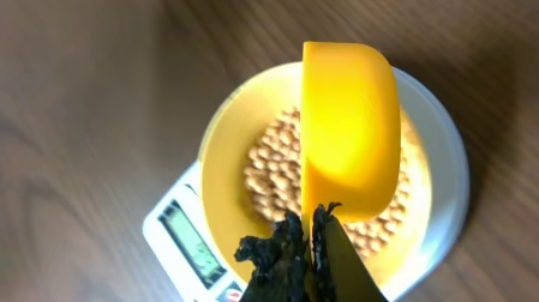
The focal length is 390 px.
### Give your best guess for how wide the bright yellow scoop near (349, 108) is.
2.9 centimetres

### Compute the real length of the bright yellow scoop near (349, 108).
Approximately 5.6 centimetres.

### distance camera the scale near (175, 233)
Estimated at 28.5 centimetres.

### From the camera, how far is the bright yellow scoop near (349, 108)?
Close to 11.2 centimetres.

